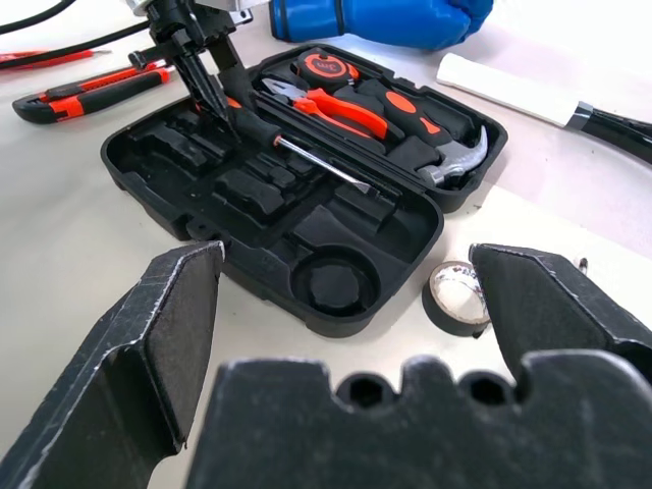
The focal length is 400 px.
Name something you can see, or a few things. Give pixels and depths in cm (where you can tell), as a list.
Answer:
- slim orange screwdriver (76, 55)
- black-and-orange screwdriver (258, 125): 32.2 cm
- utility knife (97, 93): 36.0 cm

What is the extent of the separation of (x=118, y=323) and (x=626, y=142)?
44.3cm

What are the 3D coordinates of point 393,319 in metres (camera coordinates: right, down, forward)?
(0.047, 0.049, 0.257)

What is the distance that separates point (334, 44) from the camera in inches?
19.21

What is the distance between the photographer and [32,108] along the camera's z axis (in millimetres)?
342

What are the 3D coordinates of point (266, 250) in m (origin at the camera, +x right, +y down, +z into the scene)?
(-0.036, 0.005, 0.268)

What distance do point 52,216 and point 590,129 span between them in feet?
1.539

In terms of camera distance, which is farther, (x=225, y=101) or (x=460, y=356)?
(x=225, y=101)

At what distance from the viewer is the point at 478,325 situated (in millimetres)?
245

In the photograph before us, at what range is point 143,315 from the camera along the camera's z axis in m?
0.062

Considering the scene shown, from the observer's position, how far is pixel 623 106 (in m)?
0.404

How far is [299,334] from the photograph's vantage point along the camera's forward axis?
0.810 feet

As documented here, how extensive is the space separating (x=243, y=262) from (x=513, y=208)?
216mm

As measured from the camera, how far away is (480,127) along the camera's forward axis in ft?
1.225

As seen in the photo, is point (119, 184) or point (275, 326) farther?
point (119, 184)

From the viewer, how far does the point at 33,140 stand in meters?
0.345

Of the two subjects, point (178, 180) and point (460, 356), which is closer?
point (460, 356)

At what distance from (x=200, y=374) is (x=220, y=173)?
0.828 feet
